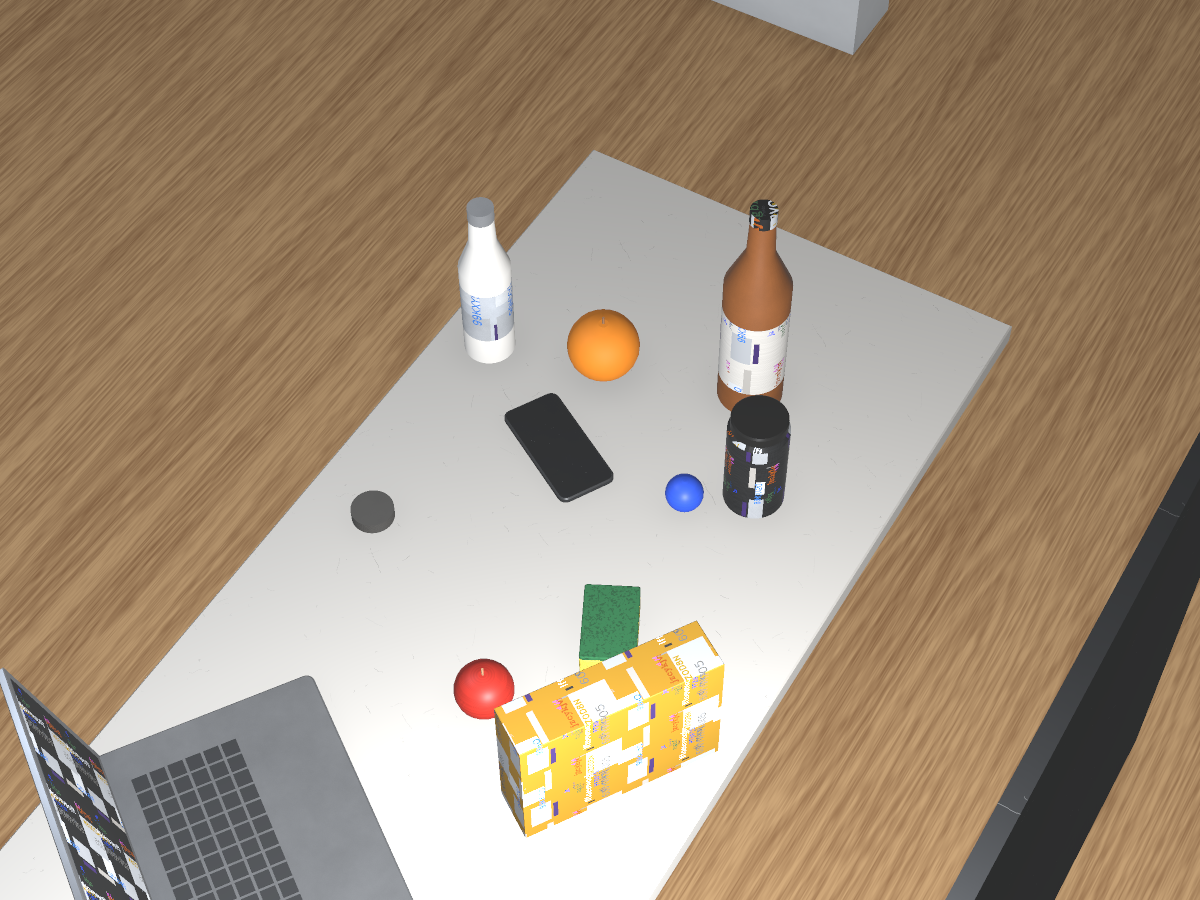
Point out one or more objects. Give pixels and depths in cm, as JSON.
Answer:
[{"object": "cap", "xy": [372, 511], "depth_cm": 233.5}, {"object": "jar", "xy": [756, 456], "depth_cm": 224.7}]

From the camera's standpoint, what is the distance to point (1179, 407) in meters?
3.364

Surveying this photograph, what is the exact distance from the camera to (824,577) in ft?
7.534

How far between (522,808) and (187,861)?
33.5cm

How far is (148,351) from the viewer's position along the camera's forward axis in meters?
3.446

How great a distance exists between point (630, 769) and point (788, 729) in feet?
3.093

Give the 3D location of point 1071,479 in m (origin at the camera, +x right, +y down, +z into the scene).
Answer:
(0.729, 0.046, 3.279)

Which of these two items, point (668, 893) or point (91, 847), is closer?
point (91, 847)

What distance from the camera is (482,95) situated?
380.6 centimetres

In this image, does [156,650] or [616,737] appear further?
[156,650]

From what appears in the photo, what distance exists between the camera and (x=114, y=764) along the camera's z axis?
2148 millimetres

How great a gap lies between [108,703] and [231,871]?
1032 millimetres

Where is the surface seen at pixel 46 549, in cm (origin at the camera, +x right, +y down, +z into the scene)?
(-83.8, 15.1, 321.0)

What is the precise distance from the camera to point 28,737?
1.937 metres

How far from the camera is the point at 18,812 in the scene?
294.1cm

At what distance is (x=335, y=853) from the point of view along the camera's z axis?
82.16 inches

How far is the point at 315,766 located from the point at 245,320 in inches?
57.93

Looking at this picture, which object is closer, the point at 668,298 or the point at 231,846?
the point at 231,846
